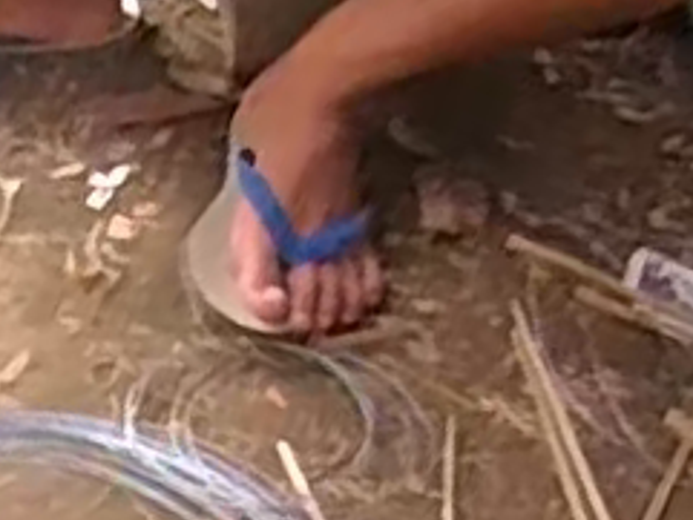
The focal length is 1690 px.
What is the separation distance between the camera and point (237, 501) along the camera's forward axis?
93.4cm

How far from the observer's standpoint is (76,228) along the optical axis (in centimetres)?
110.2

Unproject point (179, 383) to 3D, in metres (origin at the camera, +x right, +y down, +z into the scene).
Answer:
(-0.099, 0.073, 0.997)

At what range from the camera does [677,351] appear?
3.490ft

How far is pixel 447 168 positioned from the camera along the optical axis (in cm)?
116.5

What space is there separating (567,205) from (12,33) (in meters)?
0.41

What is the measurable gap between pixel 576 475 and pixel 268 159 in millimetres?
275

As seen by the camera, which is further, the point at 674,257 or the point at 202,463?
the point at 674,257

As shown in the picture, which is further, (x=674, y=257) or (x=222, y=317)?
(x=674, y=257)

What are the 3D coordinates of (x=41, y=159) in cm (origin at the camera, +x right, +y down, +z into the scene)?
(-20.8, -6.9, 114.7)

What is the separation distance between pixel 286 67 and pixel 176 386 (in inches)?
9.48

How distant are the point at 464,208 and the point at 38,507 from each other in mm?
375

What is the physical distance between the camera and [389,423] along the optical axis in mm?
992

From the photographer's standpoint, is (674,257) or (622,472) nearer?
(622,472)

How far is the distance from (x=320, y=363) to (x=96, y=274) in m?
0.16

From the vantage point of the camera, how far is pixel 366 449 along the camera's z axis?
0.98 metres

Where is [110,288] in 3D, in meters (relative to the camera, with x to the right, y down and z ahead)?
(-0.148, 0.018, 1.050)

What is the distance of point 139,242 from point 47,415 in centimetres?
16.5

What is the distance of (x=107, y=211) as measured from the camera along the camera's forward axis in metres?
1.11

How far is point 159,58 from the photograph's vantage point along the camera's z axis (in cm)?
121.8

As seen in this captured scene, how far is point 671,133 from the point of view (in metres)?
1.30
